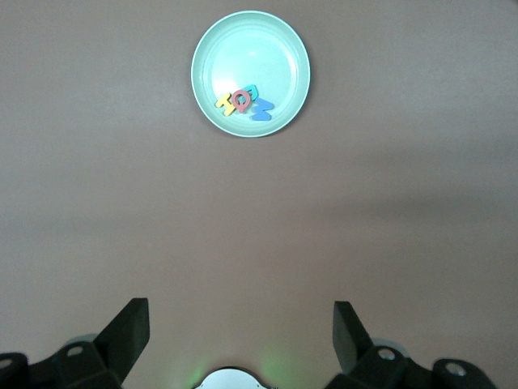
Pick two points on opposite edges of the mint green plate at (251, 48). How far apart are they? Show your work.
Real size: about 19.8 cm
Opposite edges: (191, 73), (309, 73)
Size in the image = 309 - 191 = 118 px
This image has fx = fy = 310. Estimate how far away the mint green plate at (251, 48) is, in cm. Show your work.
Distance from the camera = focal length * real size / size in the image = 310 * 19.8 / 118 = 52.0 cm
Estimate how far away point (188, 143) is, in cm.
57.8
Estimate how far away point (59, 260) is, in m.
0.650
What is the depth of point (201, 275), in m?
0.644
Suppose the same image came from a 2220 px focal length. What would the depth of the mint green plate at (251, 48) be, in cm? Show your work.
Distance from the camera = focal length * real size / size in the image = 2220 * 19.8 / 118 = 372.5 cm
